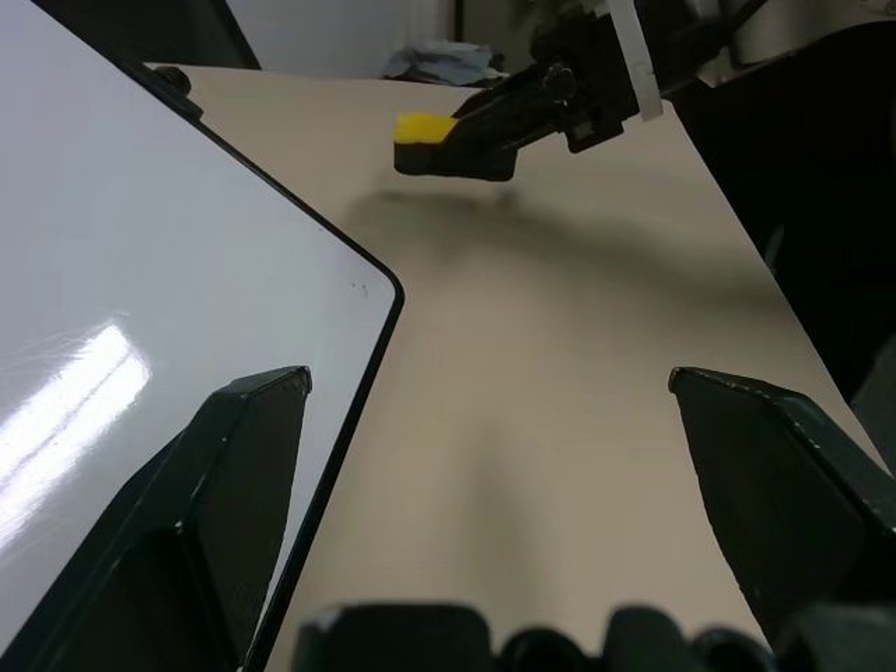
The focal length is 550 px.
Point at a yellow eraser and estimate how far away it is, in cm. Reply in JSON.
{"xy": [423, 130], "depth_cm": 29.6}
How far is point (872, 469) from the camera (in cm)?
6.4
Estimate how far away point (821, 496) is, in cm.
6.4
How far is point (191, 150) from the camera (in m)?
0.188
